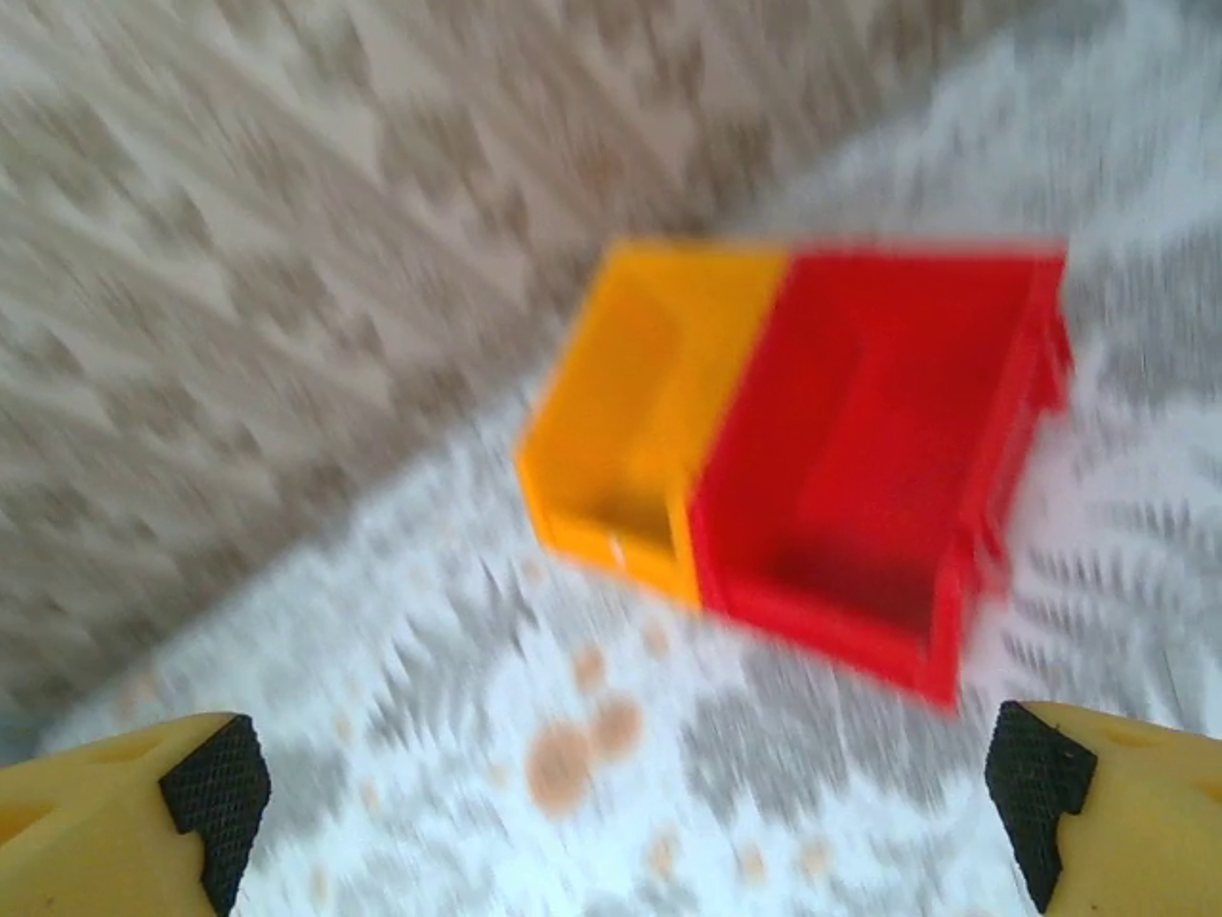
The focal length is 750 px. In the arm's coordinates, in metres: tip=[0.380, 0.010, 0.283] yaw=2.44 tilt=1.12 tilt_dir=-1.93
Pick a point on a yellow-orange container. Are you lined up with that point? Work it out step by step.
Yellow-orange container: at (621, 430)
Spot straight below the gripper: (1029, 863)
Error right in the image ≈ -0.158 m
Error up in the image ≈ 0.244 m
Image right, in the arm's axes = (cos(yaw), sin(yaw)) = (cos(2.44), sin(2.44)) = (-0.764, 0.645)
Image up, in the arm's axes = (-sin(yaw), cos(yaw)) = (-0.645, -0.764)
Move = error right * image right + error up * image up = -0.158 * (-0.764, 0.645) + 0.244 * (-0.645, -0.764) = (-0.037, -0.288) m
Goal = tip + move = (0.380, 0.010) + (-0.037, -0.288) = (0.343, -0.278) m
Distance to move = sqrt((-0.037)^2 + (-0.288)^2) = 0.290 m
Lined up (within 0.02 m)? 0.290 >= 0.02, so no
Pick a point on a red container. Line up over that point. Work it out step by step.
Red container: at (879, 438)
Spot straight below the gripper: (1029, 863)
Error right in the image ≈ -0.015 m
Error up in the image ≈ 0.193 m
Image right, in the arm's axes = (cos(yaw), sin(yaw)) = (cos(2.44), sin(2.44)) = (-0.764, 0.645)
Image up, in the arm's axes = (-sin(yaw), cos(yaw)) = (-0.645, -0.764)
Move = error right * image right + error up * image up = -0.015 * (-0.764, 0.645) + 0.193 * (-0.645, -0.764) = (-0.113, -0.157) m
Goal = tip + move = (0.380, 0.010) + (-0.113, -0.157) = (0.267, -0.147) m
Distance to move = sqrt((-0.113)^2 + (-0.157)^2) = 0.193 m
Already lined up (within 0.02 m)? 0.193 >= 0.02, so no
